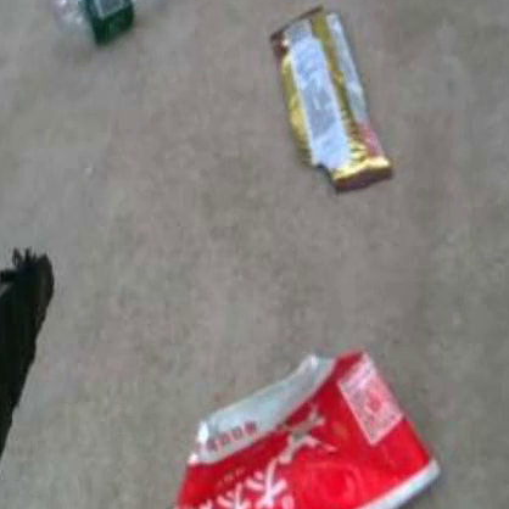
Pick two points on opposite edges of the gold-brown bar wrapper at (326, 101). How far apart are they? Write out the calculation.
Physical span ~ 7.1 cm
Opposite edges: (287, 115), (362, 89)
Span in pixels = sqrt((362 - 287)**2 + (115 - 89)**2) = 79 px
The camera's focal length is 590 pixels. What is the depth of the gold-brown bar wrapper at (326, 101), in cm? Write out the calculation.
Distance from the camera = focal length * physical span / span in pixels = 590 * 7.1 / 79 = 53.0 cm
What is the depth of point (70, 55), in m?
0.717
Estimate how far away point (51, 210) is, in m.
0.579
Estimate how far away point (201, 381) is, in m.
0.436
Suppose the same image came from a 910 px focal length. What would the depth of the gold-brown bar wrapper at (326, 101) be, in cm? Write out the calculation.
Distance from the camera = focal length * physical span / span in pixels = 910 * 7.1 / 79 = 81.8 cm
